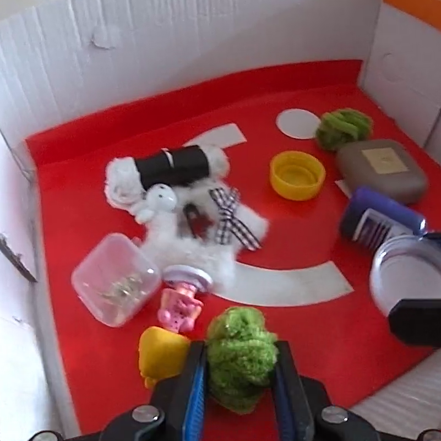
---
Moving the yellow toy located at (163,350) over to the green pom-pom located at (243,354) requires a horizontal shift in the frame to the right.
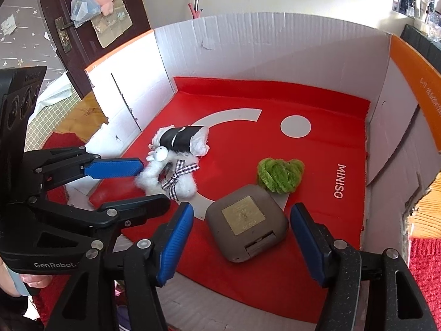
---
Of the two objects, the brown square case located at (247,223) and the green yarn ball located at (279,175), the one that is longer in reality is the brown square case.
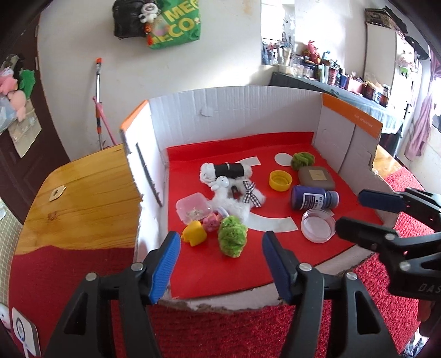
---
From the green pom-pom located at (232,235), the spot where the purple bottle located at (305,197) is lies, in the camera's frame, 8.3 cm to the right, 2.9 cm up and 3.2 cm forward.
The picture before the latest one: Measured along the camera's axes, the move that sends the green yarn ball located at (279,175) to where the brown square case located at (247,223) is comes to 2.3 cm to the left, 2.9 cm down and 1.6 cm back.
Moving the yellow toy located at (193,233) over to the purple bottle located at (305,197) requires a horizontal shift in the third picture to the right.
